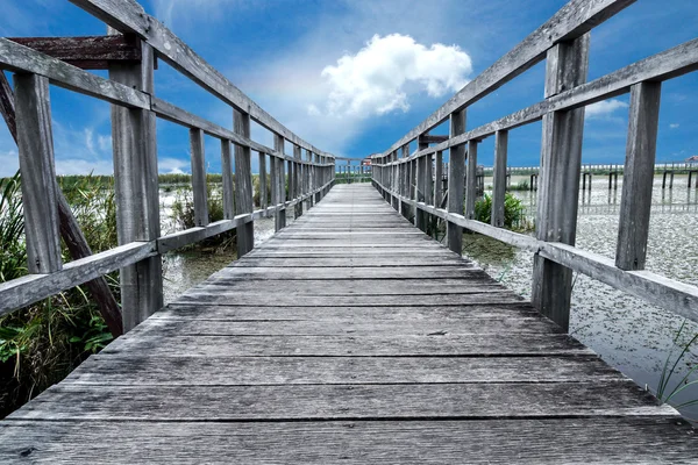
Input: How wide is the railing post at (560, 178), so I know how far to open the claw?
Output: 0.12 m
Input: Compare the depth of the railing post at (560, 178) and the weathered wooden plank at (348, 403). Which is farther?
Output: the railing post
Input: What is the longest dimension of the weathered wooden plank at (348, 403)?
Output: 1.55 m
